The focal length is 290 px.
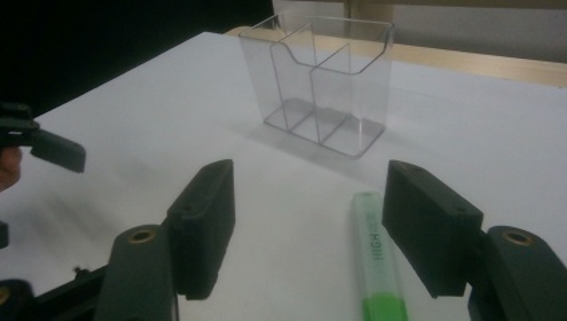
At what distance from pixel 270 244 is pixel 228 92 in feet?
0.834

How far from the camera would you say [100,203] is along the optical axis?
11.22 inches

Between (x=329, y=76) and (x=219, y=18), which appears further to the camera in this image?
(x=219, y=18)

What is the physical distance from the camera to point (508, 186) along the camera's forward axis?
22.2 centimetres

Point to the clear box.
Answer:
(321,86)

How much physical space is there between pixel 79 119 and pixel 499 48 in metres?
2.113

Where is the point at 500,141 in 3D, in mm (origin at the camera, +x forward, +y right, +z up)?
(257, 194, 17)

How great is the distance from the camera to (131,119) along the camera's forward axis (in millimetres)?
398

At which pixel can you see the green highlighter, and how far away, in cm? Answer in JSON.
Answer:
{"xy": [377, 266], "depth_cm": 18.0}

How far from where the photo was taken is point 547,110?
27.5cm

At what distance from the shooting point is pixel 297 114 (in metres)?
0.284

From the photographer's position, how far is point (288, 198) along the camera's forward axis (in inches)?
9.86

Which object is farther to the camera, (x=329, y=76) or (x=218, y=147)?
(x=218, y=147)

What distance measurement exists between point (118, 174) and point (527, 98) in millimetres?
435

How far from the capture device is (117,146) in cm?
35.5

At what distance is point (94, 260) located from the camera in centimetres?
23.8

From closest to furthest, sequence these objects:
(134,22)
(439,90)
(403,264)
(403,264)
(439,90)
(134,22)

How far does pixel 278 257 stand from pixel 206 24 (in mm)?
1304

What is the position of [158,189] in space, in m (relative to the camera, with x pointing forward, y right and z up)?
(0.287, -0.123, -0.028)
